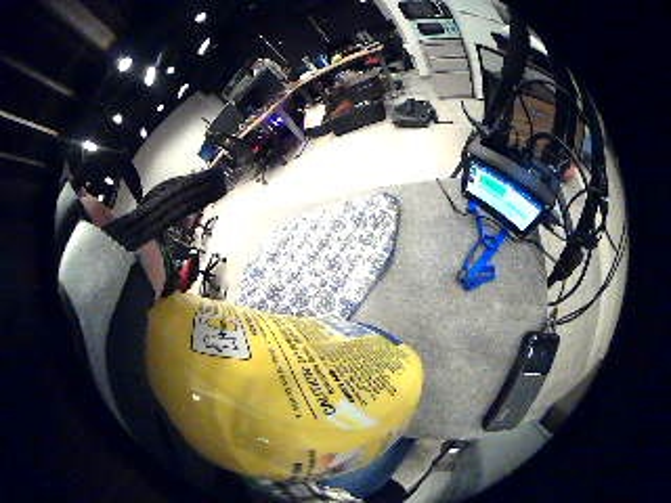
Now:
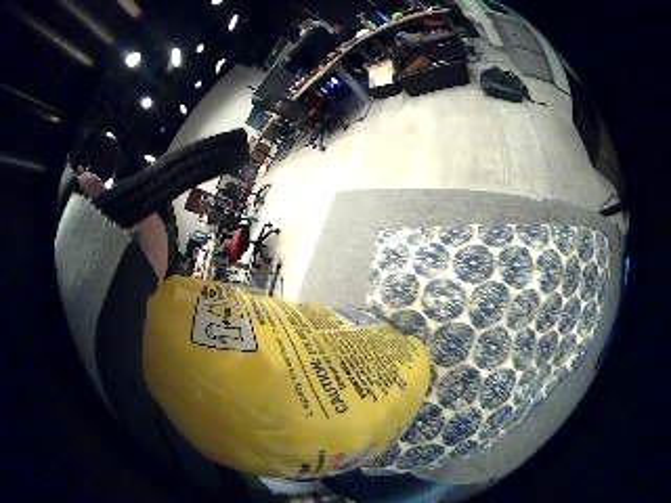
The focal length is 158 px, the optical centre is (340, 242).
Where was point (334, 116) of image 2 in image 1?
[275, 153]
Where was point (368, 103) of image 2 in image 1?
[303, 142]
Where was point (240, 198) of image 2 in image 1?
[187, 229]
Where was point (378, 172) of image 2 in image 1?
[306, 202]
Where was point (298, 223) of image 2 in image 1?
[243, 250]
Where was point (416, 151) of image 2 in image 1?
[334, 182]
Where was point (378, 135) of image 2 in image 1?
[308, 170]
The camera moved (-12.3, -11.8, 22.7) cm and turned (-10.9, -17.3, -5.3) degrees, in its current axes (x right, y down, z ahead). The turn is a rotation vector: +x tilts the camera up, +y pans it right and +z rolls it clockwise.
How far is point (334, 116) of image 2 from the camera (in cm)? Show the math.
Match in image 1: (275, 153)
Lens distortion: too large to triangulate
Depth ≈ 178.7 cm
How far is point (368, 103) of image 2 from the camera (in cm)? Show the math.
Match in image 1: (303, 142)
Lens distortion: too large to triangulate
Depth ≈ 139.1 cm
